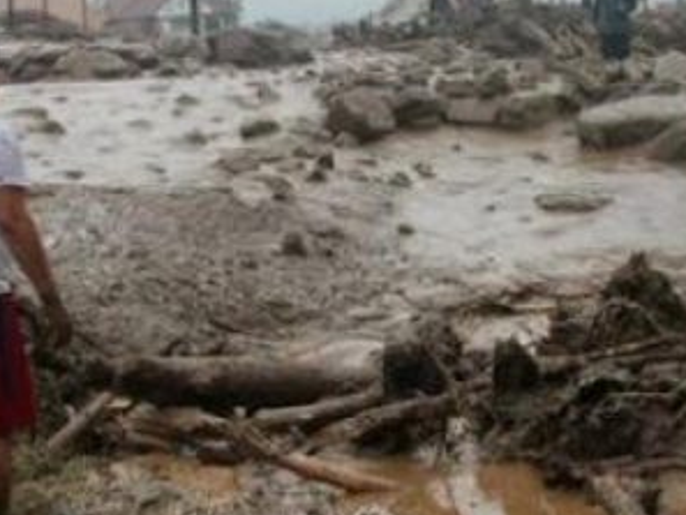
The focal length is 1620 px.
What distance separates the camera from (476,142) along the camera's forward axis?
59.7ft

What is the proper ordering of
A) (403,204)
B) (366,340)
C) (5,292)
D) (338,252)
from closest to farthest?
(5,292)
(366,340)
(338,252)
(403,204)

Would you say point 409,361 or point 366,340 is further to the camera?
point 366,340

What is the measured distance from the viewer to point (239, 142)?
18.2 meters

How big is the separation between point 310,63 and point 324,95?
8.61m

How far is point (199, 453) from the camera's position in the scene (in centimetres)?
733

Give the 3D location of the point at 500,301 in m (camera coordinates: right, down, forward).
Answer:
(1.04, 0.29, 10.77)

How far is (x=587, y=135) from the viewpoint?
694 inches

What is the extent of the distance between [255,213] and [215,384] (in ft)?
17.7

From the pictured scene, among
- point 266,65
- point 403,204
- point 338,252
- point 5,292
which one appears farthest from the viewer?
point 266,65

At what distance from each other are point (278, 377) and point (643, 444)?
192 cm

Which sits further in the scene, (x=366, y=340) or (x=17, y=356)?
(x=366, y=340)

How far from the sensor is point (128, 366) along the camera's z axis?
7863mm

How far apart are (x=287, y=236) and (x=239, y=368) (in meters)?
4.28

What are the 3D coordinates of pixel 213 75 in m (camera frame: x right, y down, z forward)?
(-2.14, -3.01, 26.93)

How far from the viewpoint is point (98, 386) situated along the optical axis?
7934mm

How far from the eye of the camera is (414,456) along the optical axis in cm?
723

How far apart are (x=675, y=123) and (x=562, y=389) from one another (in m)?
10.3

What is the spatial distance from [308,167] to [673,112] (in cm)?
443

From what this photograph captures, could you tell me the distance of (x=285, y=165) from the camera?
628 inches

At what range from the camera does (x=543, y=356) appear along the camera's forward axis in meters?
8.00

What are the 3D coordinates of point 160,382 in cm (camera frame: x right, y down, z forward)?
(-89, 61, 788)
